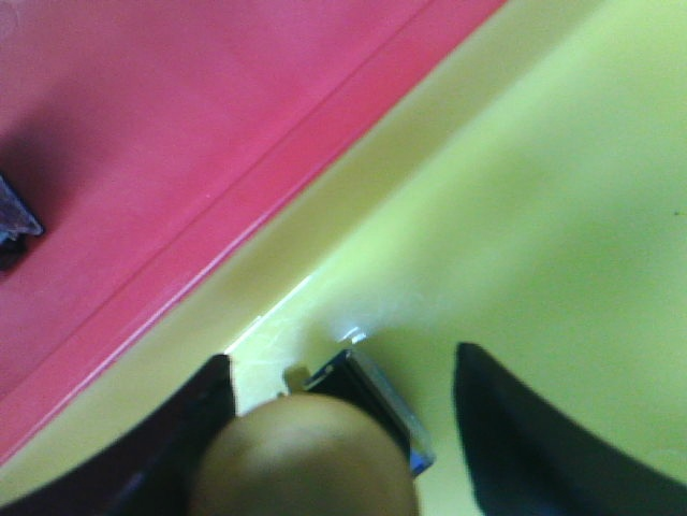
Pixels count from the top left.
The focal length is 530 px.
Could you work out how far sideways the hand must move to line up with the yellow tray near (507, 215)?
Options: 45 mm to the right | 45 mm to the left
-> 45 mm to the right
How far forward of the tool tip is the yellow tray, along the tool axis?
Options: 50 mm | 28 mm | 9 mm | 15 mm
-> 50 mm
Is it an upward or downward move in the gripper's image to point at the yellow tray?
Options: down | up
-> up
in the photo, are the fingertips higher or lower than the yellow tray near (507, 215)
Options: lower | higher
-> lower
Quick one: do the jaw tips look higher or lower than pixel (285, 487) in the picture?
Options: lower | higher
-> higher
